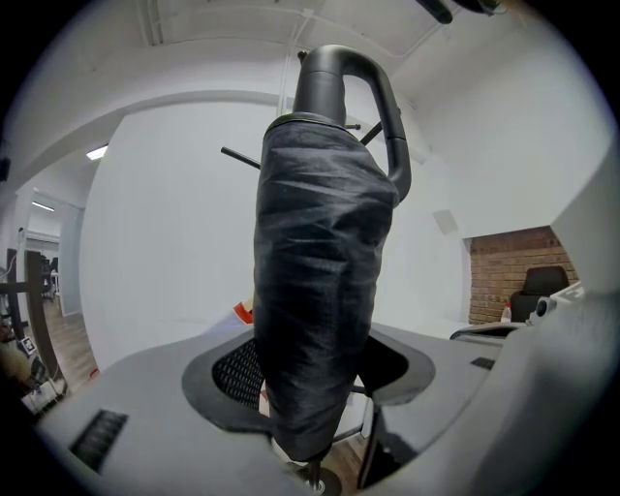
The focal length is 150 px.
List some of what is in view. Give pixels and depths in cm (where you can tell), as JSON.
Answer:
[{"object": "folded black umbrella", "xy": [319, 290], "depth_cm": 6.2}, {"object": "hooked handle", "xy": [323, 89]}]

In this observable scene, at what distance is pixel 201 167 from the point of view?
501mm

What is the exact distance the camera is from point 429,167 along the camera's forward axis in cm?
106.1

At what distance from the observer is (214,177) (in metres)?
0.52

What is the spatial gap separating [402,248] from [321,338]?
947 millimetres

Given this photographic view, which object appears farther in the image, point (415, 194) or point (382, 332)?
point (415, 194)

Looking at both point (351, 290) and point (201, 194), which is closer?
point (351, 290)

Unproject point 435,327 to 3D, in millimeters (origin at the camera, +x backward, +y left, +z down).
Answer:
(-904, -1038, 665)

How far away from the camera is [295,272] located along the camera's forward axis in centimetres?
6.2

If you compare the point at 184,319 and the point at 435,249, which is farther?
the point at 435,249

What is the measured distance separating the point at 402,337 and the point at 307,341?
5.7cm

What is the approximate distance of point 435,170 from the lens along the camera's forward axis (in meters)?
1.03

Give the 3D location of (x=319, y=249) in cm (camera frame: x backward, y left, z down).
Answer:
(-6.1, -0.4, 0.1)

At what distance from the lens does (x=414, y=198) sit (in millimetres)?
953

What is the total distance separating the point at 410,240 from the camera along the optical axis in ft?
2.83

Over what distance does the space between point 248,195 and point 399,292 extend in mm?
948

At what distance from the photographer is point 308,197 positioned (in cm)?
6.1

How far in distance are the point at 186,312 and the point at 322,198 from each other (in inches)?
25.59
